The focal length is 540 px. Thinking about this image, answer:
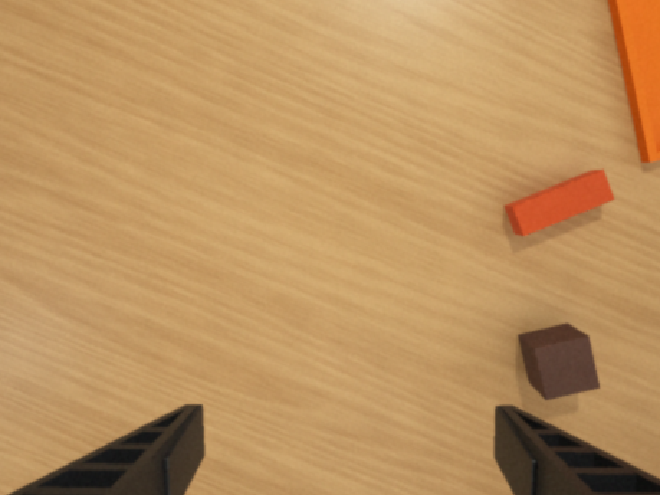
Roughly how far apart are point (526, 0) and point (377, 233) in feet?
0.69

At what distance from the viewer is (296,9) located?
0.42 m

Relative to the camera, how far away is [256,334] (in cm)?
44.8

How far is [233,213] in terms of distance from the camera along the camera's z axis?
43.8 centimetres

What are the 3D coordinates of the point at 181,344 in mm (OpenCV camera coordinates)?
(-123, 81, 451)

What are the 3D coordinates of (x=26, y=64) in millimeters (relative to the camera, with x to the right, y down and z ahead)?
(-240, -145, 430)

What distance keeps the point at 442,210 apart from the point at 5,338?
378mm

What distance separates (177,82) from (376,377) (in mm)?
286

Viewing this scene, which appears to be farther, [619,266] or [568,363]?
[619,266]

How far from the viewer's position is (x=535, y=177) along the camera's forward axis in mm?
428

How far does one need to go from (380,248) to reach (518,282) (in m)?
0.11

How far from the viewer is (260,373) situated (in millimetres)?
452

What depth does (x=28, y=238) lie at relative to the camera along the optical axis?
0.45 meters

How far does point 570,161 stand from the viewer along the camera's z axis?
1.396ft

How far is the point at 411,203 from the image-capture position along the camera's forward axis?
43.3 cm
